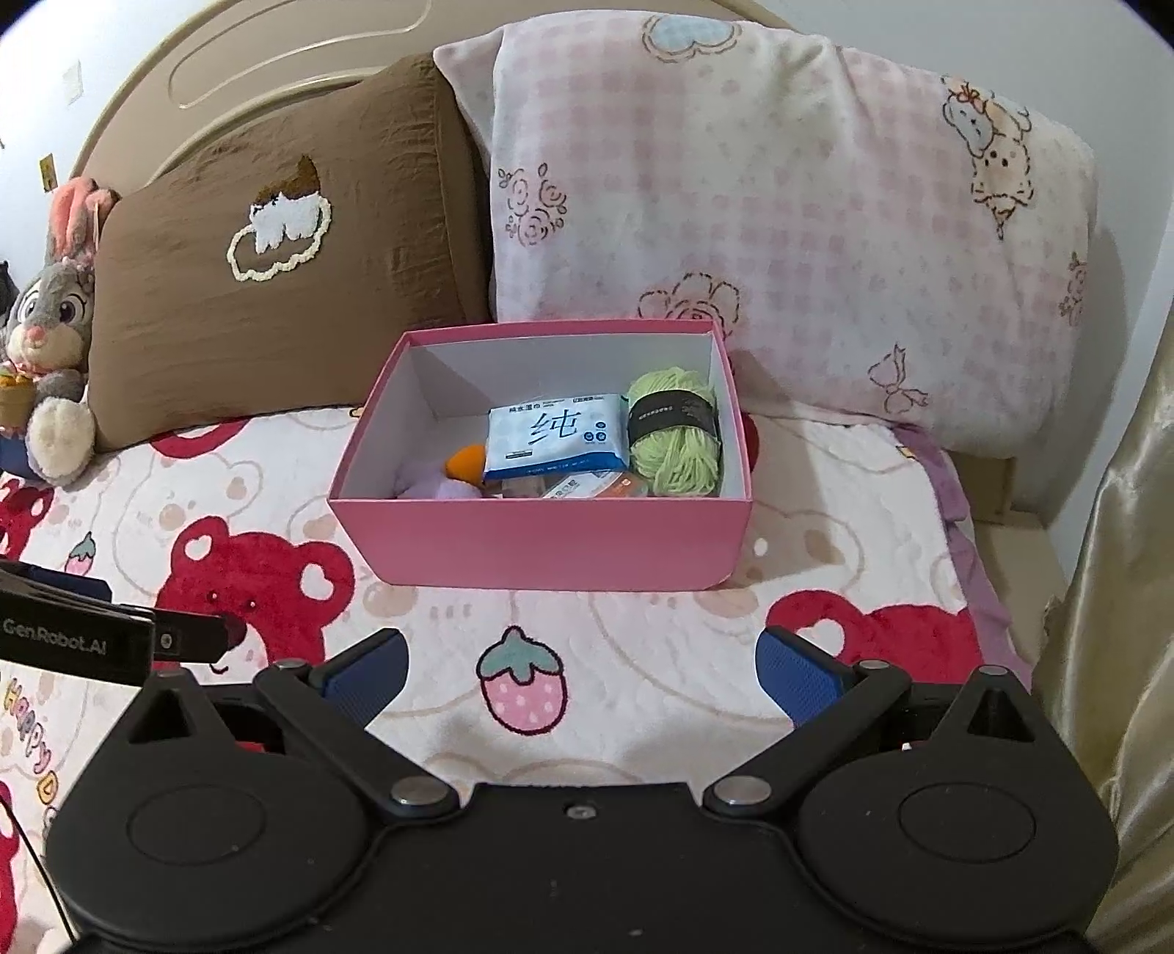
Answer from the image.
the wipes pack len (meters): 0.117
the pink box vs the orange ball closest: pink box
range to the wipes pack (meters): 0.437
